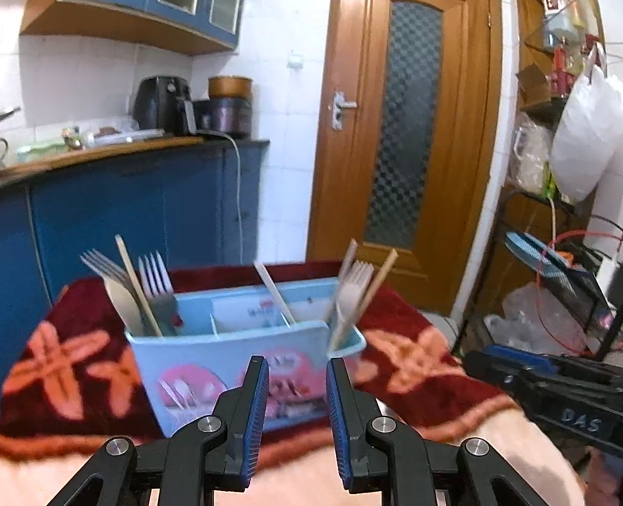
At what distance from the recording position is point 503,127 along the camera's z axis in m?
1.19

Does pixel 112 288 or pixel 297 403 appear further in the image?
pixel 297 403

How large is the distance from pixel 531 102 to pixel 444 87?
1.389ft

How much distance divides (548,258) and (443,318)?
1308mm

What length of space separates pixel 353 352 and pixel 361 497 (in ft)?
0.41

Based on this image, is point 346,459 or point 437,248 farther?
point 437,248

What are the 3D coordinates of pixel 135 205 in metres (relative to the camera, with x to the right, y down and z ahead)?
(-0.508, -0.152, 0.784)

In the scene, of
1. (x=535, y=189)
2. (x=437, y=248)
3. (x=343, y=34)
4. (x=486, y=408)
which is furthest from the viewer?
(x=437, y=248)

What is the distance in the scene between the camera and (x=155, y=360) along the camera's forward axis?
18.3 centimetres

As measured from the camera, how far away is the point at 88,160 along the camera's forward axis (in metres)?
0.55

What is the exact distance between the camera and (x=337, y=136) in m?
1.37

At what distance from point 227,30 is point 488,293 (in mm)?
1635

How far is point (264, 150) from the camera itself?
5.153 feet

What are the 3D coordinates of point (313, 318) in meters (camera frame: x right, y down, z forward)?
(0.002, 0.063, 0.289)

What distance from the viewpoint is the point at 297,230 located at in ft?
5.53

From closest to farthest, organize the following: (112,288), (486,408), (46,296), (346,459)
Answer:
(346,459) < (112,288) < (486,408) < (46,296)

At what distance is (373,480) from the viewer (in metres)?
0.06

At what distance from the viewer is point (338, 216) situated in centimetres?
150.6

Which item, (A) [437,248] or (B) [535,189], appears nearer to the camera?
(B) [535,189]

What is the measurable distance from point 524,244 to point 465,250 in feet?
3.46

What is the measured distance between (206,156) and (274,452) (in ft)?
3.56

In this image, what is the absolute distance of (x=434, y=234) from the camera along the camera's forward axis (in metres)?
1.46

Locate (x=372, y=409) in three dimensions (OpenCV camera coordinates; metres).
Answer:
(0.019, 0.047, 0.084)
